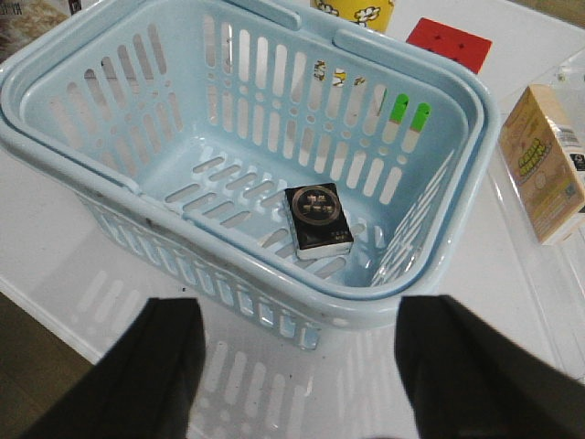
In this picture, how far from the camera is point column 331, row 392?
Around 38.1 centimeters.
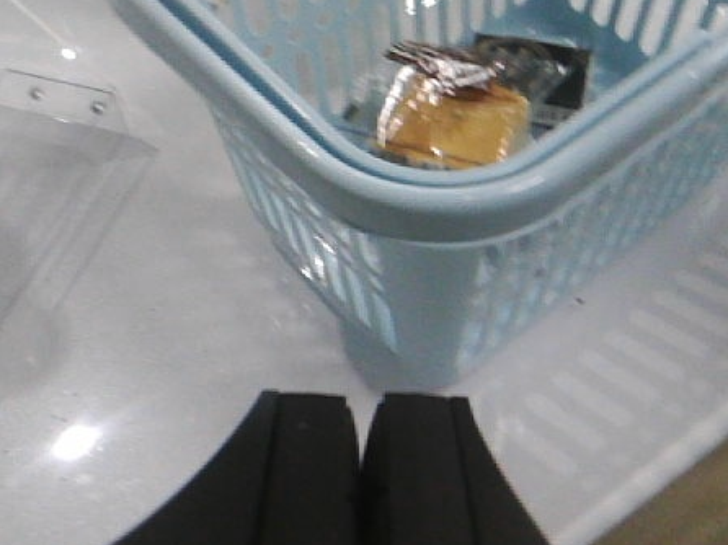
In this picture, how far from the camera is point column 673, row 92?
Around 25.8 centimeters.
